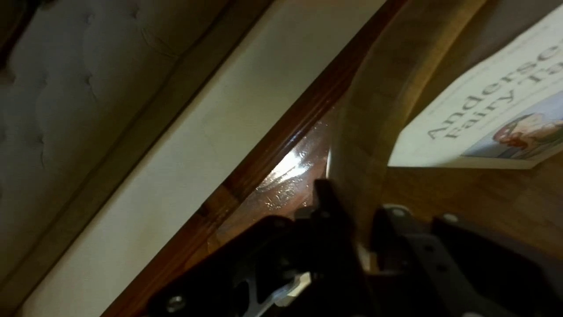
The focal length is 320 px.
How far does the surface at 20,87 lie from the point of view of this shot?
27.7 in.
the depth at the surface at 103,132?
24.7 in.
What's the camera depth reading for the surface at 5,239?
26.3 in.
